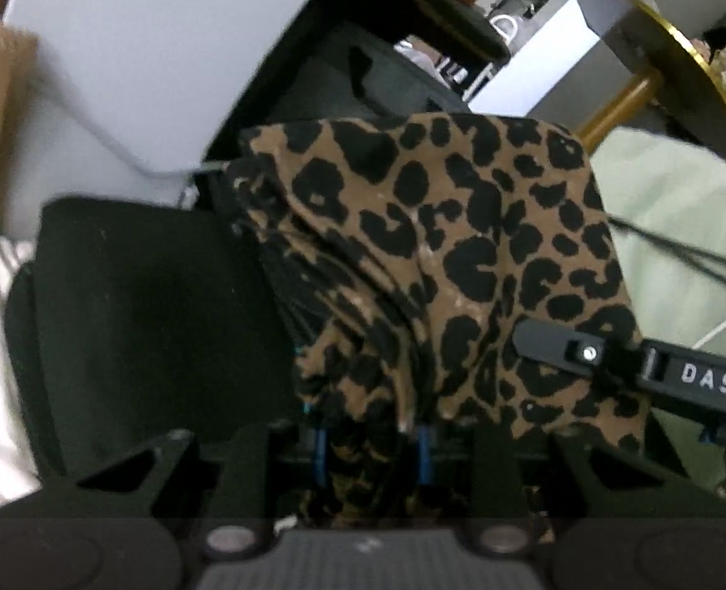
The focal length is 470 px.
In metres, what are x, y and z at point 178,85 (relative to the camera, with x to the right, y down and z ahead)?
(-0.155, -0.174, 0.335)

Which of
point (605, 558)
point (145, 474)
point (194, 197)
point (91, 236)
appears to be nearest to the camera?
point (605, 558)

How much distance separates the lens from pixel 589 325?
198 millimetres

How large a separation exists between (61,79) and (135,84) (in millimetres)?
64

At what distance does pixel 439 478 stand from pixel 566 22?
2013mm

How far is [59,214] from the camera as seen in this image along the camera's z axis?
1.124 feet

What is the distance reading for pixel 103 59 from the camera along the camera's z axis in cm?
27.9

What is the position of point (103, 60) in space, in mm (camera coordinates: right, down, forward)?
(-201, -179, 280)

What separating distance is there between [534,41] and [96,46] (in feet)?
6.088

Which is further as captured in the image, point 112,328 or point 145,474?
point 112,328

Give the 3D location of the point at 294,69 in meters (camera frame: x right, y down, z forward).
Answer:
(-0.094, -0.301, 0.562)

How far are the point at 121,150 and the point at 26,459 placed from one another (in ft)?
0.864

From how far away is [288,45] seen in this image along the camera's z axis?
52.9cm

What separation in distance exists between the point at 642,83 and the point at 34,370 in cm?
116.3

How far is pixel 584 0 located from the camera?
2.829 feet

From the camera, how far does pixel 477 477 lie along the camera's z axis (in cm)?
7.5

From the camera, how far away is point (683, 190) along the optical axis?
0.257 metres

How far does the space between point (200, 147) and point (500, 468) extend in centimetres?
39.9

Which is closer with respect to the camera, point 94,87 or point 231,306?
point 94,87

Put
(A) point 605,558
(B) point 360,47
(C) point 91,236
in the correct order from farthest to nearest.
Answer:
(B) point 360,47 → (C) point 91,236 → (A) point 605,558

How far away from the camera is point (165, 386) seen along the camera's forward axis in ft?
1.034

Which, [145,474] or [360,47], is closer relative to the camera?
[145,474]

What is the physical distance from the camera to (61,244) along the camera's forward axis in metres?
0.328
